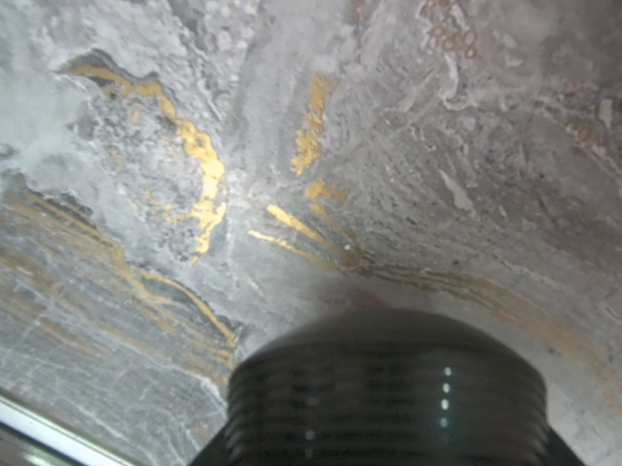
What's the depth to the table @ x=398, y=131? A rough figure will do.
4 inches
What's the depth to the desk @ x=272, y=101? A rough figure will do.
4 inches
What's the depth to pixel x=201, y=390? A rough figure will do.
5 inches
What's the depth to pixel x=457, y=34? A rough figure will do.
3 inches
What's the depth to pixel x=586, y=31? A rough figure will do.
3 inches
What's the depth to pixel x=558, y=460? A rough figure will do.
3 inches
